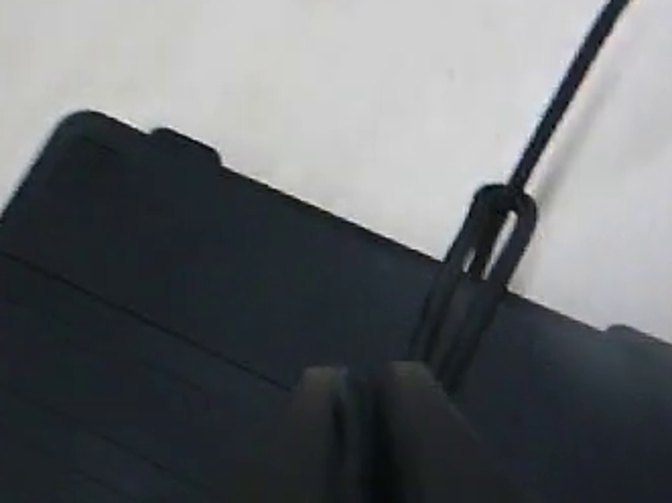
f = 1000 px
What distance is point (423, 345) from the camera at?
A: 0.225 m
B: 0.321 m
B
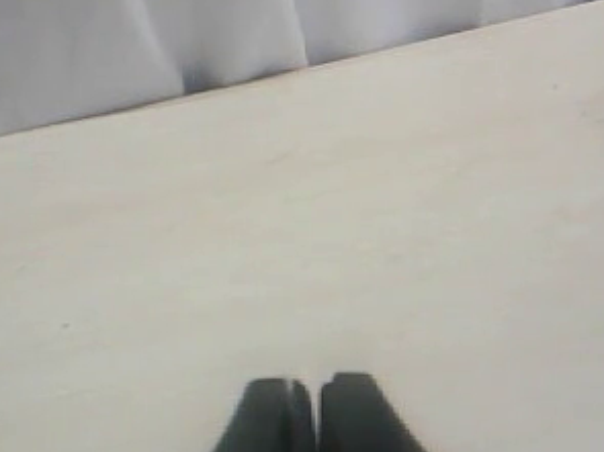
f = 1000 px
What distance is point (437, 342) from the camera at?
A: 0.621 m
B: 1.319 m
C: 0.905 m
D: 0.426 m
D
